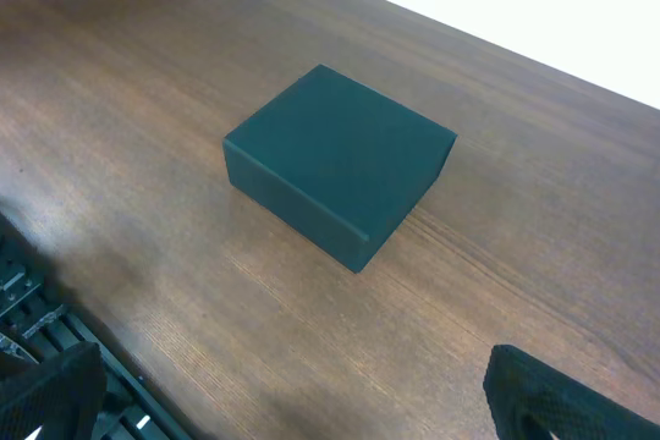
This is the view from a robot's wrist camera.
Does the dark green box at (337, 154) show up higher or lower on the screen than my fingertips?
higher

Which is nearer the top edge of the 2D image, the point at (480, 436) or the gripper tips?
the gripper tips

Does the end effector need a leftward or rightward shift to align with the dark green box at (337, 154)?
right

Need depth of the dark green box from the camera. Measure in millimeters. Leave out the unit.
438

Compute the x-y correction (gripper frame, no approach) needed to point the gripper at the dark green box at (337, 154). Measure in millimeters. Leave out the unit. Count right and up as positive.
[45, -47]

